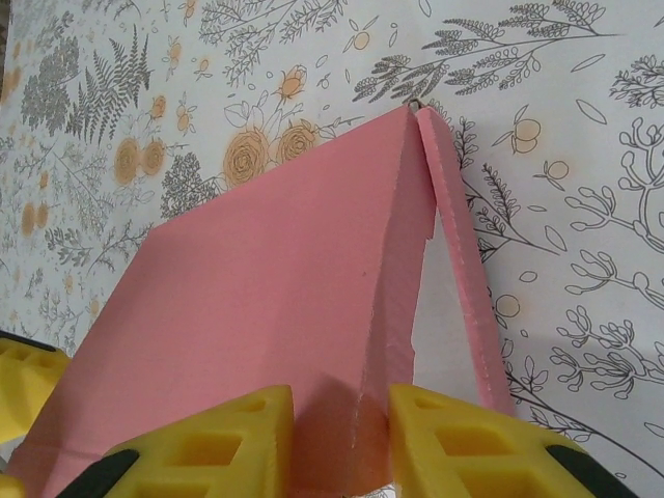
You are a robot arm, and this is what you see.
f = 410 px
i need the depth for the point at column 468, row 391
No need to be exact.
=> About 16 cm.
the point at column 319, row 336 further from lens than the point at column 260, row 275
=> No.
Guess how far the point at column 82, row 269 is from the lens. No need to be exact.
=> I'd estimate 37 cm.
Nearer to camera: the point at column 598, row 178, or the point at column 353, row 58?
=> The point at column 598, row 178 is nearer the lens.
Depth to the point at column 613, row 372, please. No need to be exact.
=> 14 cm from the camera.
